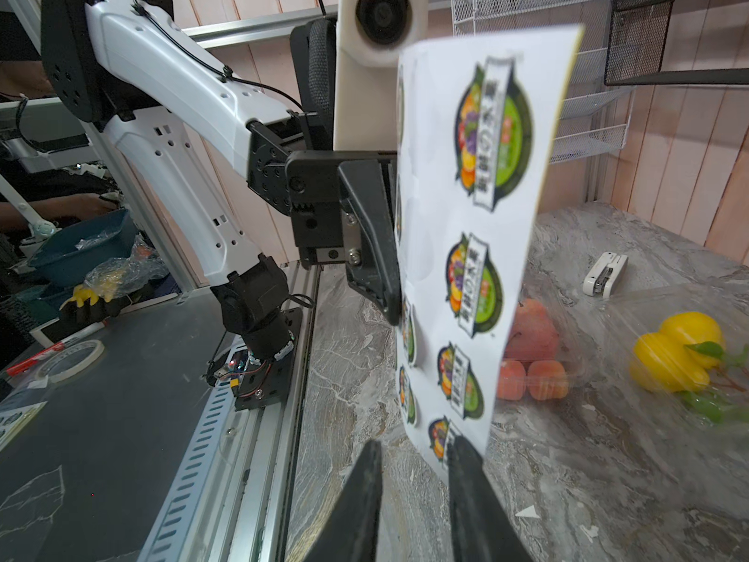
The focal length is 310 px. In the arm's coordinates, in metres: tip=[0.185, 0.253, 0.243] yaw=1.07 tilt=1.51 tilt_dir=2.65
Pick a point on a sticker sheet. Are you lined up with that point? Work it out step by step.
Sticker sheet: at (481, 88)
Where the gripper would land if lowered vertically: below the picture
Error right in the picture ≈ 0.025 m
Error up in the picture ≈ 0.017 m
Picture right, in the arm's axes = (cos(yaw), sin(yaw)) = (cos(1.07), sin(1.07)) = (0.480, 0.877)
Picture up, in the arm's axes = (-sin(yaw), cos(yaw)) = (-0.877, 0.480)
Move = error right · picture right + error up · picture up = 0.025 · (0.480, 0.877) + 0.017 · (-0.877, 0.480) = (-0.003, 0.030) m
Goal = tip + move = (0.185, 0.253) + (-0.003, 0.030) = (0.182, 0.283) m
Distance to move = √((-0.003)² + 0.030²) = 0.030 m
Lined up (within 0.02 m)? 0.030 ≥ 0.02, so no
